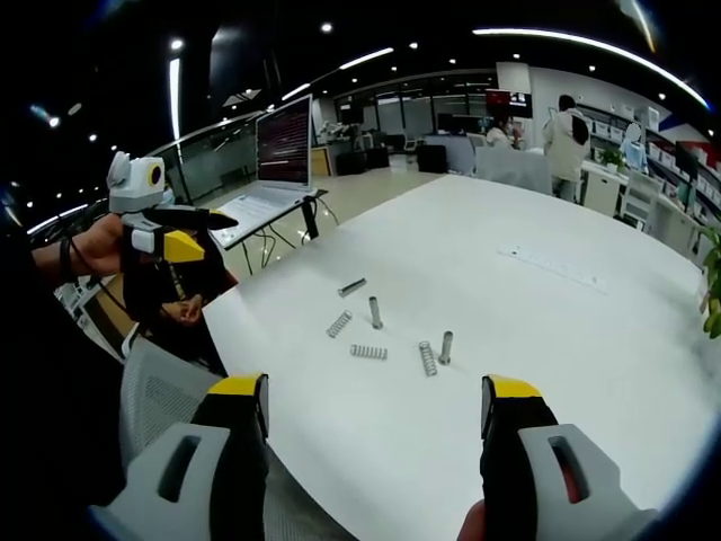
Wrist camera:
From where this photo was taken, how far away is the spot at column 372, row 237? A rough figure will do. Tell me briefly.
=> It's roughly 25 in from the lens.
Q: distance between the spot at column 174, row 248 and the spot at column 486, row 330? A rough figure will do. Tell me briefly.
=> Looks like 16 in.
How much farther than the spot at column 198, row 411 is the spot at column 174, row 248 from the camera? A rough figure will do. Tell me briefly.
=> The spot at column 174, row 248 is 4 in farther back.
